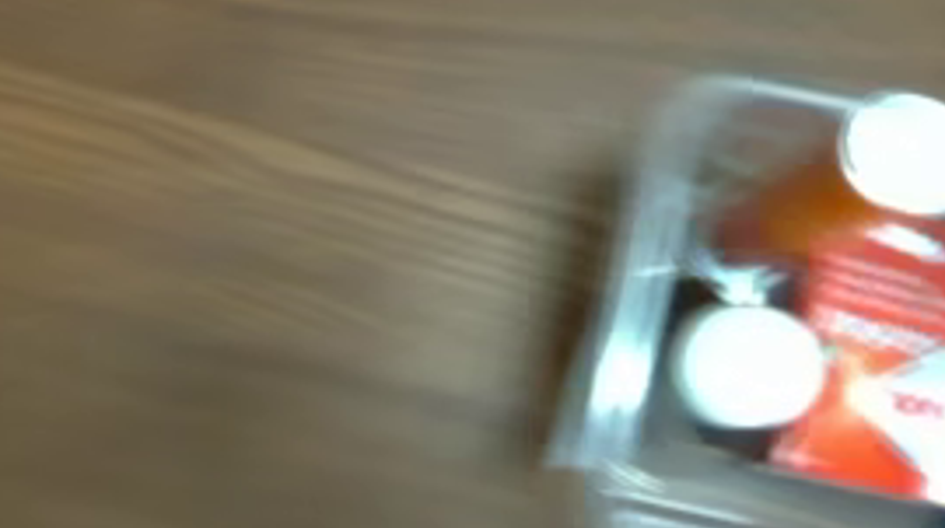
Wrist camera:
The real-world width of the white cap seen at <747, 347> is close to 3.7 centimeters.
